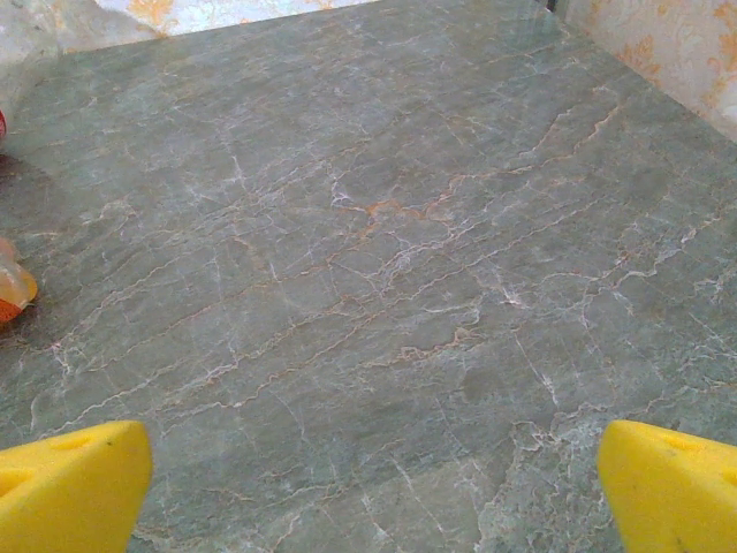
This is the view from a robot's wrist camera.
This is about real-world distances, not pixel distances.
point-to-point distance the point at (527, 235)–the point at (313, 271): 10.2 centimeters
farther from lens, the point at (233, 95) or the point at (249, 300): The point at (233, 95)
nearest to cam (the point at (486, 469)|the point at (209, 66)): The point at (486, 469)
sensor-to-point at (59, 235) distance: 22.8 centimeters
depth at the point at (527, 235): 21.3 centimeters
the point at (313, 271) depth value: 20.6 centimeters
